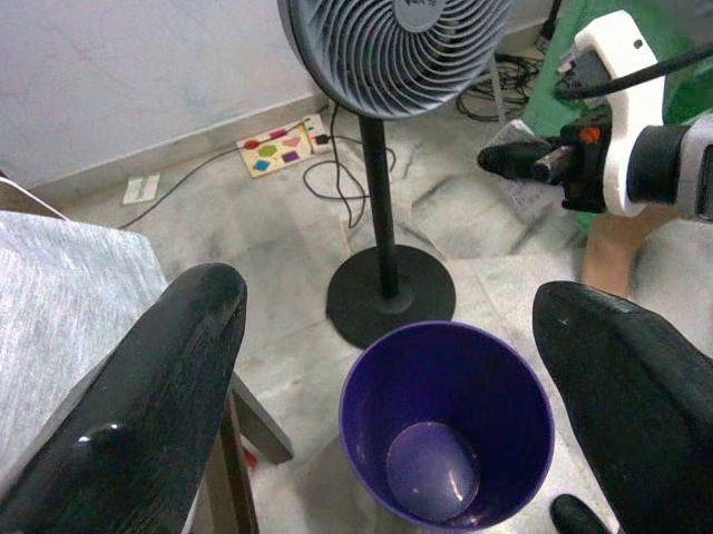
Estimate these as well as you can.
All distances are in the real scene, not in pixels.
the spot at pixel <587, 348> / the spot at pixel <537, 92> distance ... 44.6 in
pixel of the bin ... <446, 423>
